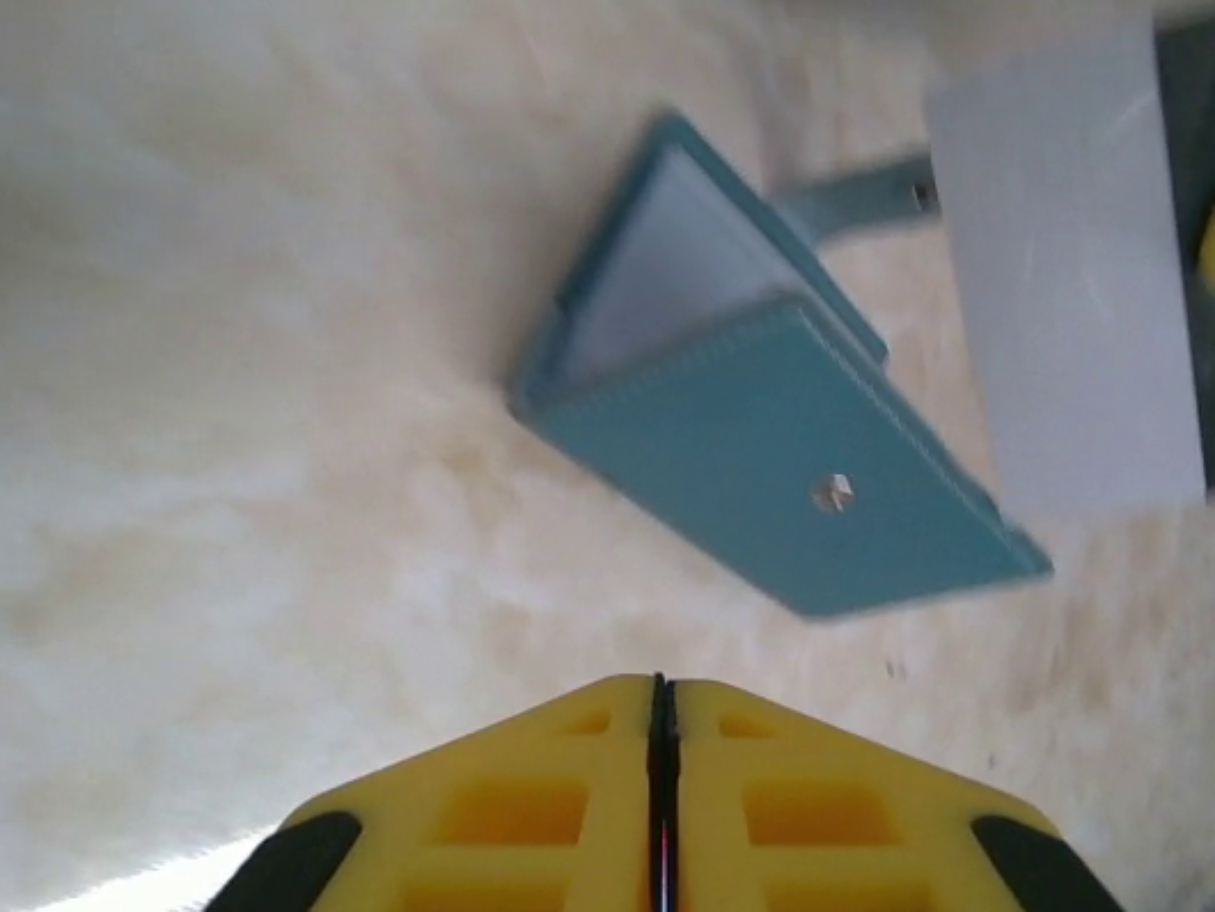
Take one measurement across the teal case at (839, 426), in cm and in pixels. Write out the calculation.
Actual span ≈ 12.5 cm
Edges: (584, 254), (1049, 569)
Span in the image = sqrt((1049 - 584)^2 + (569 - 254)^2) = 562 px
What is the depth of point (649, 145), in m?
0.211
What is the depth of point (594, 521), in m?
0.208
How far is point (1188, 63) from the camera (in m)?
0.138
